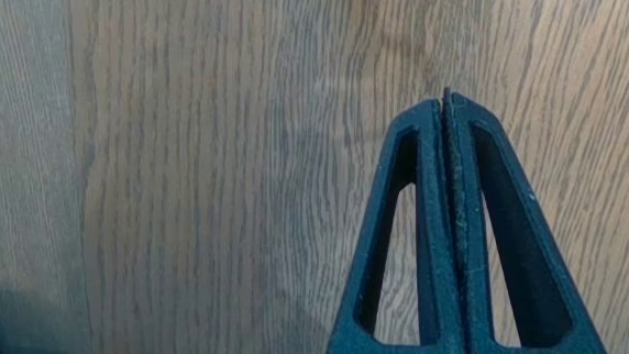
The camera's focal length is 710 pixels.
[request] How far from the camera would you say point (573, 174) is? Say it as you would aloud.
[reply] Forty-three centimetres.
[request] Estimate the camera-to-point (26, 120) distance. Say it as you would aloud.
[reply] Forty-six centimetres.
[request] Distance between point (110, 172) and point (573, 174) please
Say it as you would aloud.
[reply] Thirty centimetres.
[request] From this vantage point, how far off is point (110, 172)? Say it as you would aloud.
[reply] Forty-seven centimetres.
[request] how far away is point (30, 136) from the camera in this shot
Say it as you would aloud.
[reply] Forty-seven centimetres.
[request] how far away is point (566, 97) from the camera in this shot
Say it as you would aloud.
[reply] Forty-one centimetres.
